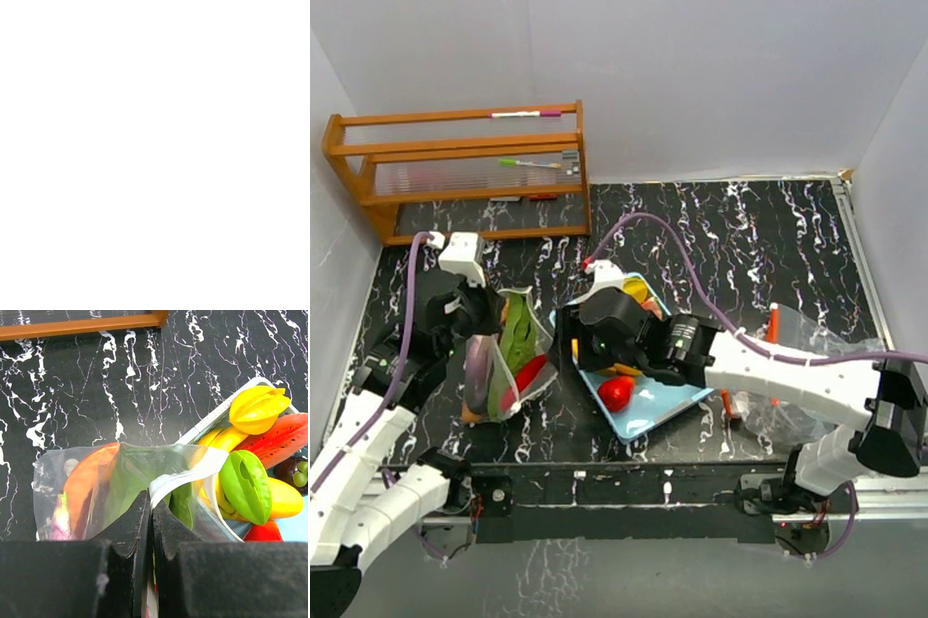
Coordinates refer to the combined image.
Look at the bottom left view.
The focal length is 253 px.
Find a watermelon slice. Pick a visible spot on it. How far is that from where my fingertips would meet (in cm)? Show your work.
Where the fingertips would meet: at (150, 498), depth ≈ 14.9 cm
Watermelon slice: at (283, 435), depth ≈ 34.4 cm
Forward = object depth - fingertip depth = 34.4 - 14.9 = 19.5 cm
Right of the fingertips ≈ 18.1 cm
Down from the fingertips ≈ -6.1 cm
Straight-line distance = sqrt(forward^2 + right^2 + down^2) = sqrt(19.5^2 + 18.1^2 + (-6.1)^2) = 27.3 cm
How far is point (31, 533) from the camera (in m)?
0.345
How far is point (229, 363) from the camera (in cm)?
47.0
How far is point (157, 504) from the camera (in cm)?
12.1
